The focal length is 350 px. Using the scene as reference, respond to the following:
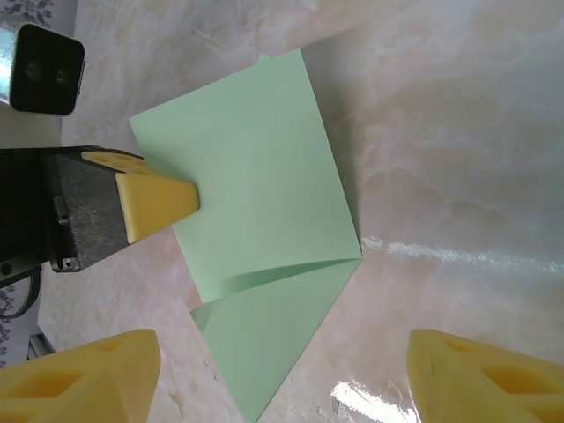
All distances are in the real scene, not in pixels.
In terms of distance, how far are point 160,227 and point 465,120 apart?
13.7 cm

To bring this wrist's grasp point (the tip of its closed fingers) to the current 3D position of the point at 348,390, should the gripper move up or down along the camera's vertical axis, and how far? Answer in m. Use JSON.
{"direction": "down", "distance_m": 0.046}

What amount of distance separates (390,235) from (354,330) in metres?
0.047

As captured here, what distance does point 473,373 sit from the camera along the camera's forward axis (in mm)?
66

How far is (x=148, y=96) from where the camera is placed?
351 mm

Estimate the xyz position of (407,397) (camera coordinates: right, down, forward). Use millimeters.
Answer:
(51, 74, 140)

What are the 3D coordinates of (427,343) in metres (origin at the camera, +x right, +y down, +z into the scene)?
(0.034, 0.030, 0.081)

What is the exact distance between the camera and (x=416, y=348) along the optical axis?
0.088 metres

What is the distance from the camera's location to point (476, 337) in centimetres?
12.5

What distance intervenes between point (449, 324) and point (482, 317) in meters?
0.012

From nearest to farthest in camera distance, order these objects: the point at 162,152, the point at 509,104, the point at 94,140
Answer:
the point at 509,104 → the point at 162,152 → the point at 94,140

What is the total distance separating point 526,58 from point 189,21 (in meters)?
0.277

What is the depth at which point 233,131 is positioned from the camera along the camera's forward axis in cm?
16.6

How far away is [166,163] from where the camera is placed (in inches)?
7.06

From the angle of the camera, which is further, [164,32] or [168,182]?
[164,32]

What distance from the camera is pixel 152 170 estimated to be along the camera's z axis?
18.0cm

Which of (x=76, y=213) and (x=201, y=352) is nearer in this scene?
(x=76, y=213)

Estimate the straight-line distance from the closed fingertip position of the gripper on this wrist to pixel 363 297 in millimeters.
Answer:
75

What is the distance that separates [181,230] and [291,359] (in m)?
0.090

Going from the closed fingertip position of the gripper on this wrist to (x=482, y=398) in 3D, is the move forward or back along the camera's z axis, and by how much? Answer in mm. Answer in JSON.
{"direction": "back", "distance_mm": 33}

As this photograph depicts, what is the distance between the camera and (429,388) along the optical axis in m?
0.081

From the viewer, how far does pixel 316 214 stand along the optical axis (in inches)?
6.57

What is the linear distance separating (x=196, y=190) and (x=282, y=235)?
0.161 ft

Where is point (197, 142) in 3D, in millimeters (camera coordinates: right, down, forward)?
(-42, -36, 172)

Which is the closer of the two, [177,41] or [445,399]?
[445,399]

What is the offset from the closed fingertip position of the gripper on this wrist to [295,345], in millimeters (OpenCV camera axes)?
(6, 34, 89)

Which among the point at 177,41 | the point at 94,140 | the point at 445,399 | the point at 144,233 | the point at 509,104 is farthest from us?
the point at 94,140
